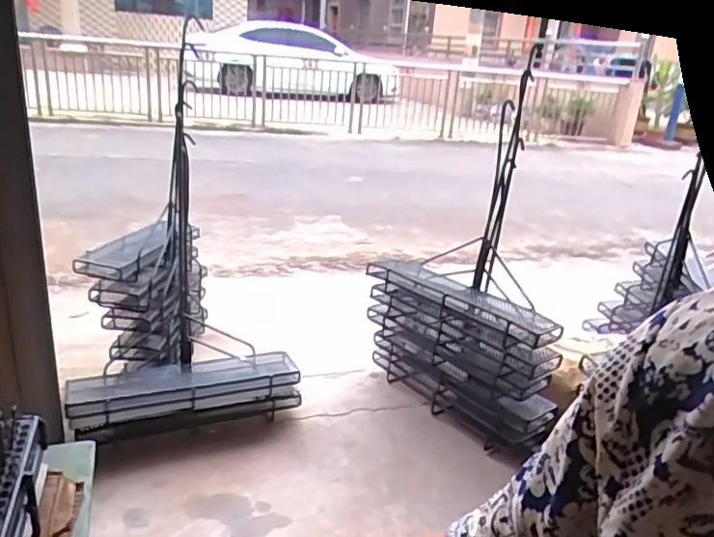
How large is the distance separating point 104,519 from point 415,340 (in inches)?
41.72

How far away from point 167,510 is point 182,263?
0.99m

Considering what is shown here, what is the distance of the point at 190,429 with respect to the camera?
5.354ft

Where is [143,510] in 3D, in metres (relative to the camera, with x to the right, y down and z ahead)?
(-0.510, 0.577, 1.377)

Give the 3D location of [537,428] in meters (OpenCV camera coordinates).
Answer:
(0.509, 0.449, 1.623)

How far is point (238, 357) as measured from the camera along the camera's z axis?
1.78 m

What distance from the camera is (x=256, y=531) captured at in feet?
4.48

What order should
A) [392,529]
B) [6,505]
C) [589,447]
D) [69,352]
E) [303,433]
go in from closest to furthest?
[589,447], [6,505], [392,529], [303,433], [69,352]

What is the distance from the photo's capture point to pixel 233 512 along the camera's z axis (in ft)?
4.59

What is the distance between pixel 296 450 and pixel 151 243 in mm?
937

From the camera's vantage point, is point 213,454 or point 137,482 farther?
point 213,454

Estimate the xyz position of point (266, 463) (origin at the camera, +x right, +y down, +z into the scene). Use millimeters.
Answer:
(-245, 527, 1565)

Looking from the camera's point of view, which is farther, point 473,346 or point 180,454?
point 473,346

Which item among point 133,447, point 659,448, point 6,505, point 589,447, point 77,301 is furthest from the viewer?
point 77,301

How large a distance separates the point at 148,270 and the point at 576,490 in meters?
1.81

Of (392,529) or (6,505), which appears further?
(392,529)

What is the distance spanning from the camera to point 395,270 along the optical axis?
1889 millimetres

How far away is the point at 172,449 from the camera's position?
5.156 ft

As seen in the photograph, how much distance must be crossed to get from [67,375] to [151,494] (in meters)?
0.85

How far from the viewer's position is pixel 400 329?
77.56 inches

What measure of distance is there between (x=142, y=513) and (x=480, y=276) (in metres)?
1.11

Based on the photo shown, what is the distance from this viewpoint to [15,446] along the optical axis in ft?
1.85

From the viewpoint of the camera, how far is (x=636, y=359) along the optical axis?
0.27 meters
